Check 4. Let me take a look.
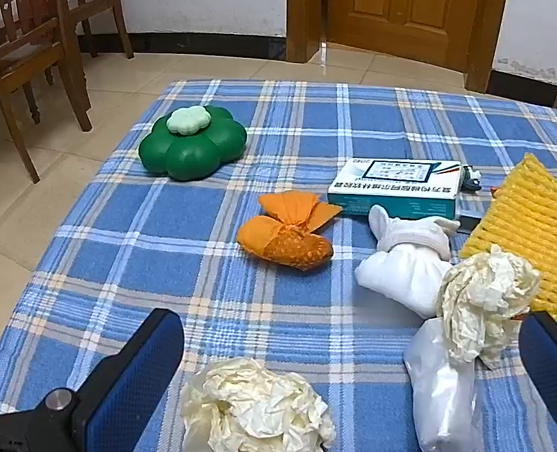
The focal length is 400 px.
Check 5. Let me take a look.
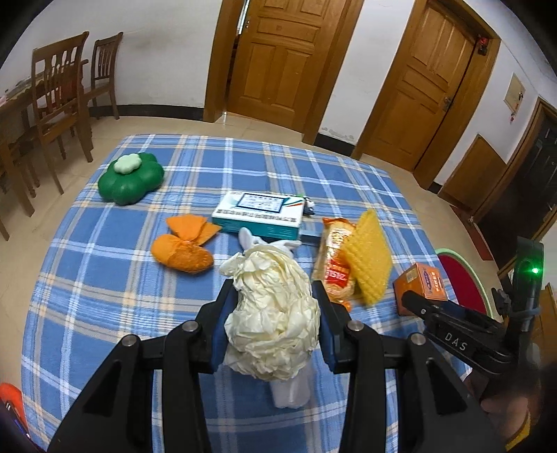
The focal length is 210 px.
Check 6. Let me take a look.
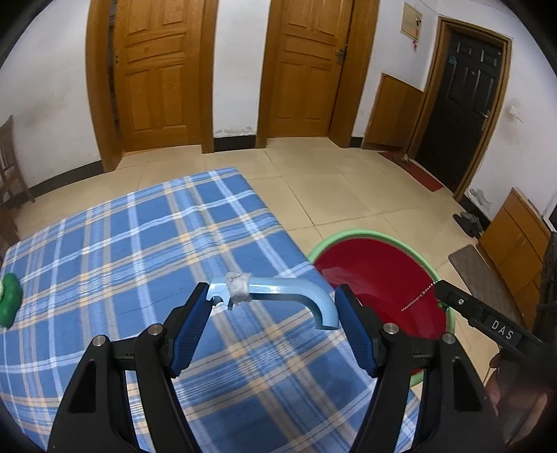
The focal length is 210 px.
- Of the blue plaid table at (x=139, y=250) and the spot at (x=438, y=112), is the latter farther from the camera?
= Yes.
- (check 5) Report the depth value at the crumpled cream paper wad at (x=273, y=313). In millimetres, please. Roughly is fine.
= 87
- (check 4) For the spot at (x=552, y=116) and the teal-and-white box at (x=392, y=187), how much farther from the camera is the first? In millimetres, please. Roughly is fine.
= 126
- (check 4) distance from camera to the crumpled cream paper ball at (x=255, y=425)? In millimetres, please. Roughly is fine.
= 140
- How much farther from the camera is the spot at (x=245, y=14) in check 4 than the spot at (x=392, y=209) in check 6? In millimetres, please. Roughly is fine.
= 458
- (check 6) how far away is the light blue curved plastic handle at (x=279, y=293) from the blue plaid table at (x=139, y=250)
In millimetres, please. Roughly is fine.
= 210
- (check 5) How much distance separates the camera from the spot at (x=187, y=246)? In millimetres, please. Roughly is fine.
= 179
